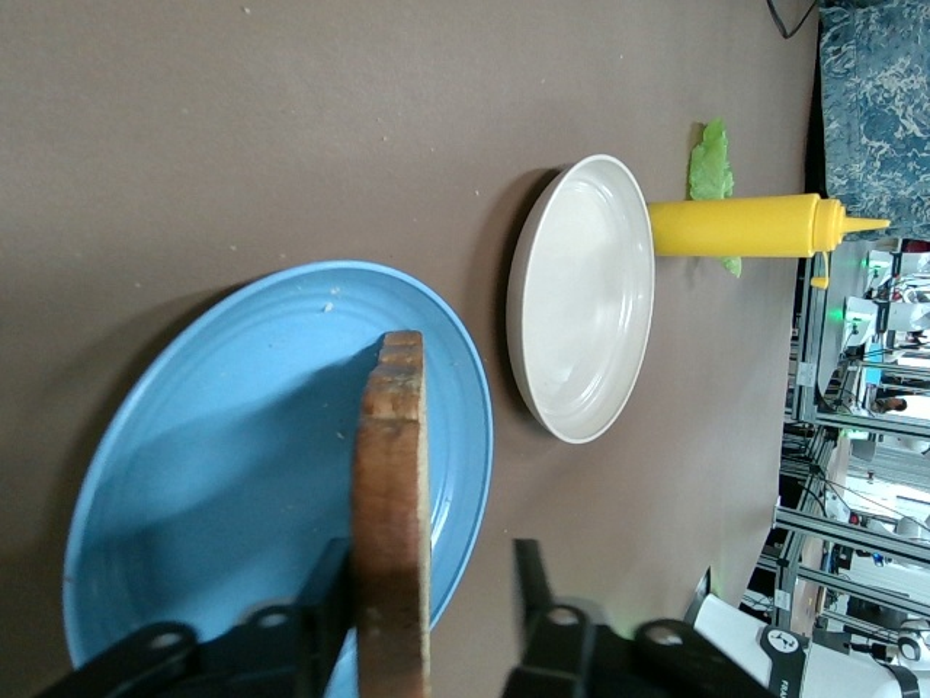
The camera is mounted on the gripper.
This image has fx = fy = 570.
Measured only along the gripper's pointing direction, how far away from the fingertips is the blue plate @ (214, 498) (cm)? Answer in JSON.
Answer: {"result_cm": 4}
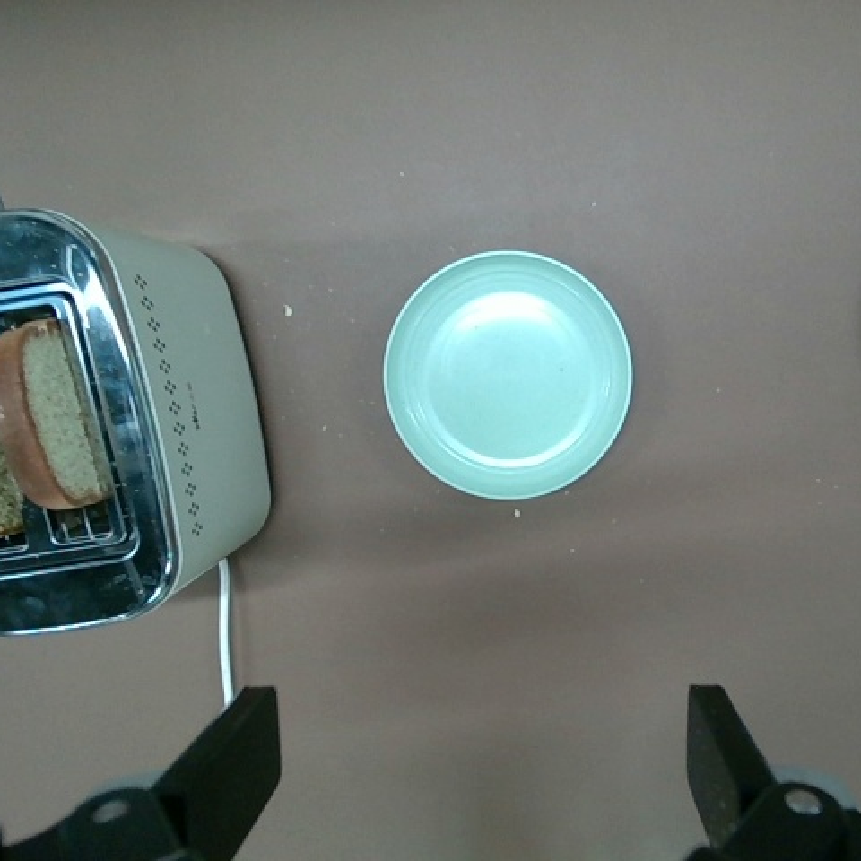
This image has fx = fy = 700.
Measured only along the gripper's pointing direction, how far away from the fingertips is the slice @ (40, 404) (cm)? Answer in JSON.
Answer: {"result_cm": 21}
